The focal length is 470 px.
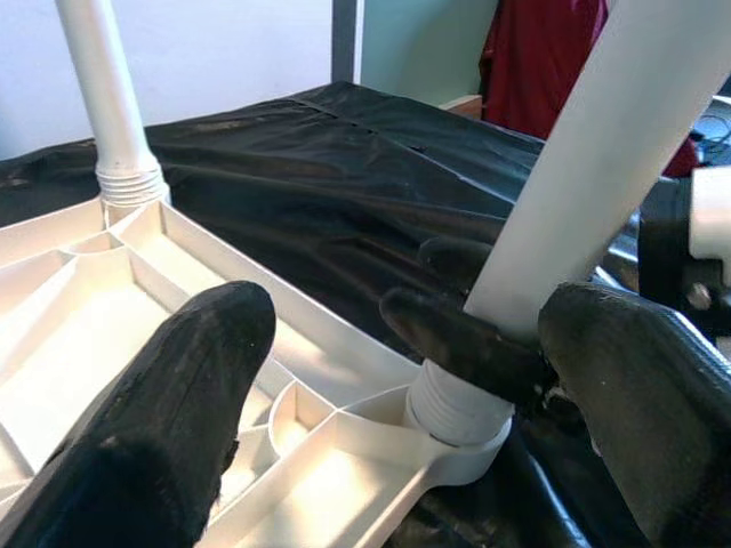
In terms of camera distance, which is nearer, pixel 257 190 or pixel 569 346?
pixel 569 346

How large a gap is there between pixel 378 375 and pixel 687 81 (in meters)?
0.230

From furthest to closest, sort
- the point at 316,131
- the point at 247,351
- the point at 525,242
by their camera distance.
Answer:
the point at 316,131
the point at 525,242
the point at 247,351

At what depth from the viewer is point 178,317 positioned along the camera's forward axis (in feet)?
0.253

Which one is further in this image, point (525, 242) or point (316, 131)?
point (316, 131)

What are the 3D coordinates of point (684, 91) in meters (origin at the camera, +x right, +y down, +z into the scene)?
(0.092, -0.053, 0.132)

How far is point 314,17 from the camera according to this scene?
2.804 ft

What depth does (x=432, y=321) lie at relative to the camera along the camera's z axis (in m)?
0.185

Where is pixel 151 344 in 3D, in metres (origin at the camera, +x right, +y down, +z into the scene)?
(-0.034, 0.011, 0.071)

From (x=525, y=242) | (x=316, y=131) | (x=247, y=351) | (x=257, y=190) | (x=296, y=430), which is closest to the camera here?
(x=247, y=351)

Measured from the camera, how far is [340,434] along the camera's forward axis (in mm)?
261

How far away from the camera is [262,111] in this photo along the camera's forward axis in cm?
76.8

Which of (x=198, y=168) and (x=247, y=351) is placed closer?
(x=247, y=351)

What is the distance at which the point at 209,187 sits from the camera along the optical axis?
52.5cm

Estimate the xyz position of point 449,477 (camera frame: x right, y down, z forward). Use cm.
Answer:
(4.4, 11.4, 25.1)

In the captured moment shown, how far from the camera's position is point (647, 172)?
0.481 feet

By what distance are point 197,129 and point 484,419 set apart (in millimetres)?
610

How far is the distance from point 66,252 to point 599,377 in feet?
1.240

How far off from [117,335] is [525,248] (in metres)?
0.291

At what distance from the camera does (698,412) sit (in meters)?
0.060

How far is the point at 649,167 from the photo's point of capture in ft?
0.477

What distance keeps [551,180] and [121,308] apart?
1.047 ft

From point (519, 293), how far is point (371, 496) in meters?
0.144
